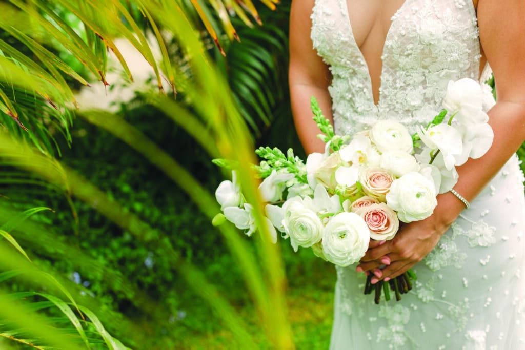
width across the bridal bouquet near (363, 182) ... 0.47 m
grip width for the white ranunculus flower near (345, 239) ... 0.08 m
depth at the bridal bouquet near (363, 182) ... 1.25 m
